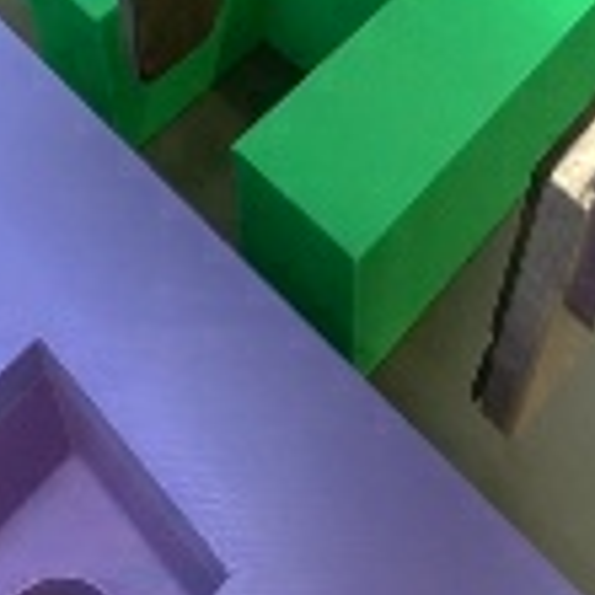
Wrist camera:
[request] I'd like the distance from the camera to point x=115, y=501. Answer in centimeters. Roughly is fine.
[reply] It's 11cm away.
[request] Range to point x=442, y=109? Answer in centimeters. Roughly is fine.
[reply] Roughly 15cm.
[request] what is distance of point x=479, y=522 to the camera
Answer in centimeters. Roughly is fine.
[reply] Looks like 9cm.
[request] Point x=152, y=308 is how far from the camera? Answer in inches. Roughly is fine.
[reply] The camera is 4in from point x=152, y=308.
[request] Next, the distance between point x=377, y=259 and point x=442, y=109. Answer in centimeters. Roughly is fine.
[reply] ~3cm
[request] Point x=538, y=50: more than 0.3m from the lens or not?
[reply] no
